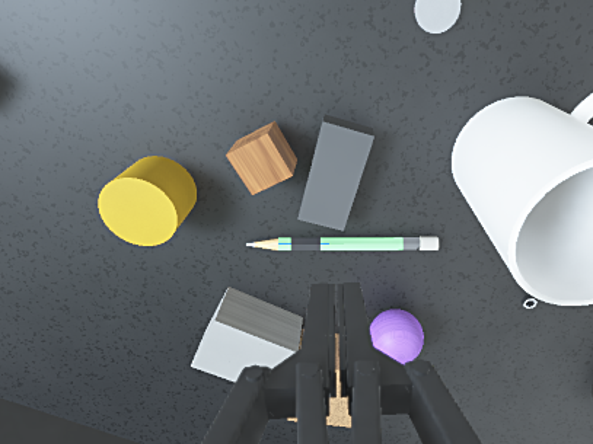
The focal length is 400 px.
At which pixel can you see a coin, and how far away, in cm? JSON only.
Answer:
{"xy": [437, 6], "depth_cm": 21.4}

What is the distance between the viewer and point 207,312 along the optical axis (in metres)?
0.337

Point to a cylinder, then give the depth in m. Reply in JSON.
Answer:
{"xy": [147, 201], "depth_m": 0.250}

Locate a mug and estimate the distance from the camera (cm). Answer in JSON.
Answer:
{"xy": [592, 208], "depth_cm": 20.5}

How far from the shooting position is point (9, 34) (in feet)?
0.827

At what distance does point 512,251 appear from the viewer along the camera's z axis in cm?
16.2

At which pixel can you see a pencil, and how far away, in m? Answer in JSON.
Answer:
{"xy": [351, 243], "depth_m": 0.281}

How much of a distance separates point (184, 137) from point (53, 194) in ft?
0.347

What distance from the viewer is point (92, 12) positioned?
24.1 cm

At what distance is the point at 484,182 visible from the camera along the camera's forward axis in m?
0.193

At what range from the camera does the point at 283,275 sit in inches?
12.29

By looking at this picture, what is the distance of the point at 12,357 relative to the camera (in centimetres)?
38.5

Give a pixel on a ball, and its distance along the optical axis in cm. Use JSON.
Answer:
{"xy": [397, 335], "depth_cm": 28.3}

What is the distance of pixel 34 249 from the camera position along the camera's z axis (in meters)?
0.324

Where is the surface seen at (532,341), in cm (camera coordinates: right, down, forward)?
(20.4, 10.4, 31.8)

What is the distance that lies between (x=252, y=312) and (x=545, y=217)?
0.215m

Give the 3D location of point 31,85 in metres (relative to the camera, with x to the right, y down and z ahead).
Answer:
(-0.155, -0.080, 0.265)

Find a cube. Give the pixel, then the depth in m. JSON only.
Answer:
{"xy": [262, 157], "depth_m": 0.239}
